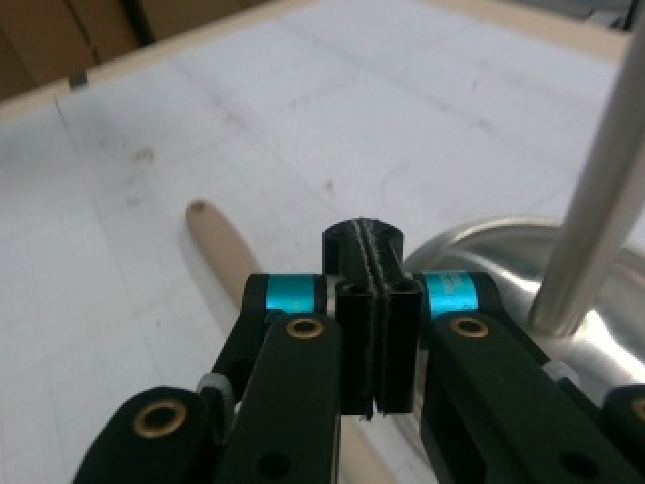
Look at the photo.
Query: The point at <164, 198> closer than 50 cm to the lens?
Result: Yes.
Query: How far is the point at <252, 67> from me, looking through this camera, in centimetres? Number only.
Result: 42.2
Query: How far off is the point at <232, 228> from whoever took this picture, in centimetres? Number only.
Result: 25.4
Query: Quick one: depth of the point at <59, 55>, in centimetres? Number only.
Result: 124.4
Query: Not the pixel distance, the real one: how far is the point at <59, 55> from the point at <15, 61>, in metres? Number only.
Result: 0.135
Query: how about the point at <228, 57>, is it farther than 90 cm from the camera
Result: No.
